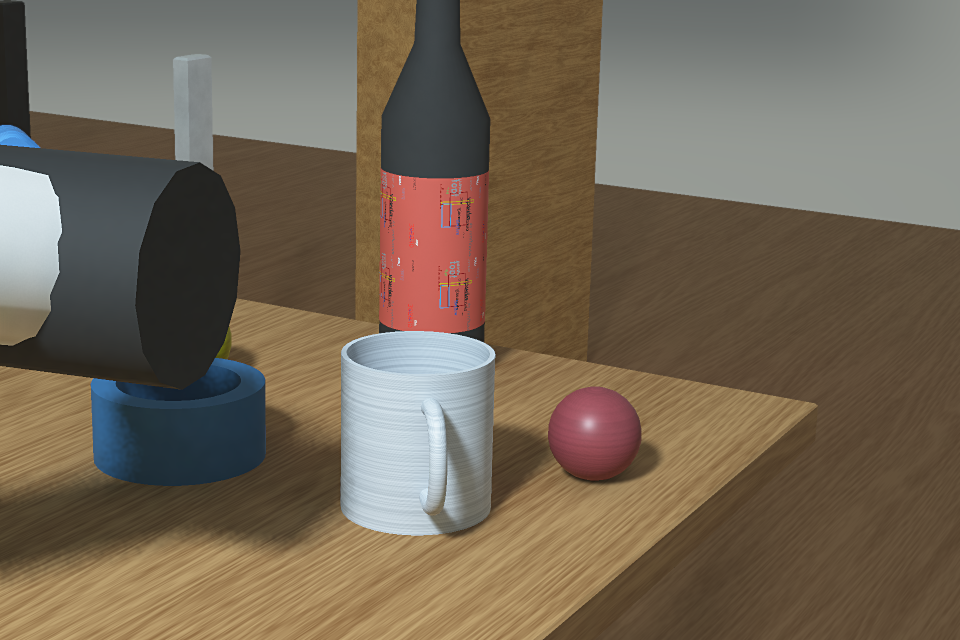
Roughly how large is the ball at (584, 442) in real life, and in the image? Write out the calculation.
Actual size ≈ 5.6 cm
Opposite edges: (561, 466), (627, 400)
Size in the image = √((627 − 561)² + (466 − 400)²) = 93 px
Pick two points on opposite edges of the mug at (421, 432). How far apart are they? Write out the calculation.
Actual size ≈ 8.5 cm
Opposite edges: (341, 432), (492, 432)
Size in the image = 492 − 341 = 151 px
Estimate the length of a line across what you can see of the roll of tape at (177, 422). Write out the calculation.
Actual size ≈ 10.3 cm
Opposite edges: (92, 426), (265, 419)
Size in the image = √((265 − 92)² + (426 − 419)²) = 173 px
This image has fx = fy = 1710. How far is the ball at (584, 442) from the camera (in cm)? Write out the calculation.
Distance from the camera = focal length × actual size / size in the image = 1710 × 5.6 / 93 = 103.0 cm
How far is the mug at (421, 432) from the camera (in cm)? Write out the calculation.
Distance from the camera = focal length × actual size / size in the image = 1710 × 8.5 / 151 = 96.3 cm
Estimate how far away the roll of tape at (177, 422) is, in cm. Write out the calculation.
Distance from the camera = focal length × actual size / size in the image = 1710 × 10.3 / 173 = 101.8 cm
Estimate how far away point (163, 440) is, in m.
1.00
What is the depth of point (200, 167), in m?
0.78
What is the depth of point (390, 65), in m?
3.06
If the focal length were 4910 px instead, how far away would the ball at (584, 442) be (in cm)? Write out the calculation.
Distance from the camera = focal length × actual size / size in the image = 4910 × 5.6 / 93 = 295.7 cm
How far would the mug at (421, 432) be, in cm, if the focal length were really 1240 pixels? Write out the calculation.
Distance from the camera = focal length × actual size / size in the image = 1240 × 8.5 / 151 = 69.8 cm
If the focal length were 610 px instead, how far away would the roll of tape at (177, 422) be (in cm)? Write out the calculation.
Distance from the camera = focal length × actual size / size in the image = 610 × 10.3 / 173 = 36.3 cm
